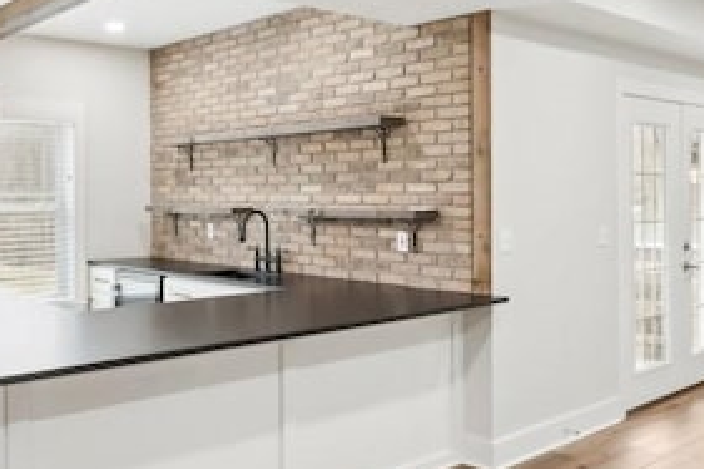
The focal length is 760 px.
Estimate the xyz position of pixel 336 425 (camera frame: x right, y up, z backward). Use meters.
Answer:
(-0.09, -0.85, -3.51)

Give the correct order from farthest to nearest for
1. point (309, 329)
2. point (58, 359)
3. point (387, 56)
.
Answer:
point (387, 56) → point (309, 329) → point (58, 359)

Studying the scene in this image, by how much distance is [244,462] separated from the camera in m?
3.08

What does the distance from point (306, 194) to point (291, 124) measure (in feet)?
1.55

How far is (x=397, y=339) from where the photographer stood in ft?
12.6

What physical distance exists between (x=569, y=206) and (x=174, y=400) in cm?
276

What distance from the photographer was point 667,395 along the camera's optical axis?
581cm

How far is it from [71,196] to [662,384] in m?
4.34

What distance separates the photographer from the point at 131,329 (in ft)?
9.33

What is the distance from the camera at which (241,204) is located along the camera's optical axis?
17.8ft

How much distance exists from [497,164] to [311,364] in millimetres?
1488

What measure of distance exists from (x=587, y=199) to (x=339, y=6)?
78.6 inches

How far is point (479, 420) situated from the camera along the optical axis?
4179 millimetres

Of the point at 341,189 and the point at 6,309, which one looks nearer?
the point at 6,309

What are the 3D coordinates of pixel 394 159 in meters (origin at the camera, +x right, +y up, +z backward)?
(0.21, 0.43, -4.47)

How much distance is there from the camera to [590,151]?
15.9 feet

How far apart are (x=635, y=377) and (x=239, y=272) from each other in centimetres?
258

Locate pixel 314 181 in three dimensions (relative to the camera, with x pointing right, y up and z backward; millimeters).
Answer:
(-261, 340, -4942)

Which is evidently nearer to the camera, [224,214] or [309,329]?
[309,329]

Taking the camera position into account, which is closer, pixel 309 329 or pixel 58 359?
pixel 58 359

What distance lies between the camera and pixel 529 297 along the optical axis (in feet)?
14.4

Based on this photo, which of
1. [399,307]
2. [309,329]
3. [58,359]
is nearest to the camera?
[58,359]

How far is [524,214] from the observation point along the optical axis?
4.34 m
